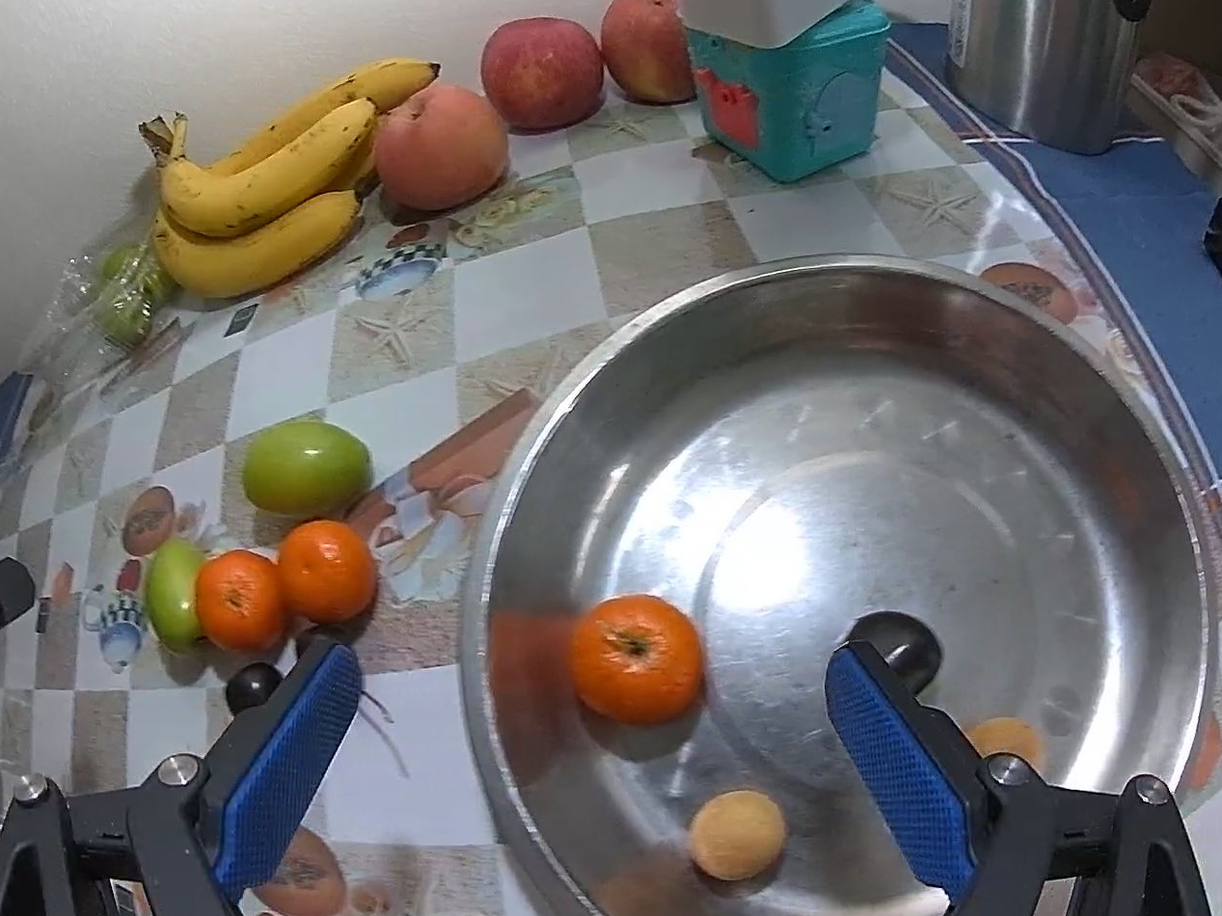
Q1. Suppose I mirror this picture across its vertical axis. Would the dark plum @ x=914, y=643 then appear on the right or left?
(A) right
(B) left
A1. B

Q2. Seen from the camera, is the motion right or left when the hand shifts sideways from where the dark plum @ x=914, y=643 is to where the tangerine @ x=637, y=660 is?
(A) left
(B) right
A2. A

